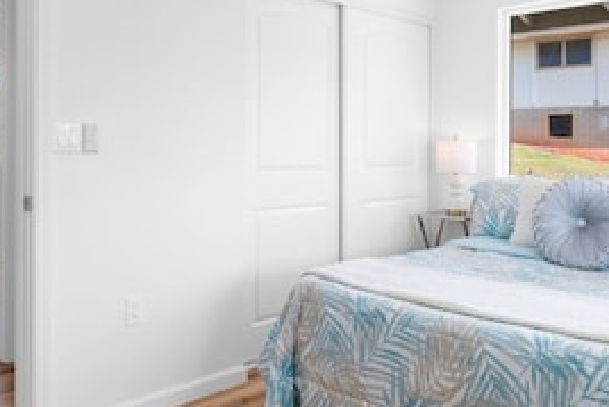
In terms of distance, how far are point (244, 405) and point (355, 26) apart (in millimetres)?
2334

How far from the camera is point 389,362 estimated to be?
86.5 inches

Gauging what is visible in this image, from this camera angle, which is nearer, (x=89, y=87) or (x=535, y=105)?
(x=89, y=87)

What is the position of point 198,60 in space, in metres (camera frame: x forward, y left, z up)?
(2.99, 0.49, 0.67)

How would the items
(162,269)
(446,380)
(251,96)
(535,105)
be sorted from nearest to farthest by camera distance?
(446,380) < (162,269) < (251,96) < (535,105)

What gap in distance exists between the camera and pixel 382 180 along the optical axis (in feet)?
14.0

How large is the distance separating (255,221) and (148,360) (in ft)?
3.11

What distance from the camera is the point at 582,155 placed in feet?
13.3

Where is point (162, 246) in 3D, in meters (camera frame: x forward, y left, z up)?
(2.90, 0.64, -0.19)

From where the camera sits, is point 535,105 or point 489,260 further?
point 535,105

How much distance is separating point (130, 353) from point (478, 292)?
4.87 feet

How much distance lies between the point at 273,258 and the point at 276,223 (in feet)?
0.62

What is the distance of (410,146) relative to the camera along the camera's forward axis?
175 inches

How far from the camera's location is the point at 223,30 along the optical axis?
3.09 metres

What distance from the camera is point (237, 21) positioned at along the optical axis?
3.15 metres

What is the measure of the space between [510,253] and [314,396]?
130 centimetres

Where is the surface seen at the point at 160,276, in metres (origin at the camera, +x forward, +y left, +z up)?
(2.89, 0.65, -0.32)

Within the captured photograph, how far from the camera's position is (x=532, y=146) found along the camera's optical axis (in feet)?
14.0

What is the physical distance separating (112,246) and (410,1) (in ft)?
8.86

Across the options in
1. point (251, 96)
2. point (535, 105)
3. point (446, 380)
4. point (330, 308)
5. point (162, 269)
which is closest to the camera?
point (446, 380)

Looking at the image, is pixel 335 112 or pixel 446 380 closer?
pixel 446 380

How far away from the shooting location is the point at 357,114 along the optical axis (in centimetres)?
405

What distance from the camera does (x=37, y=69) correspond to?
2.43 meters
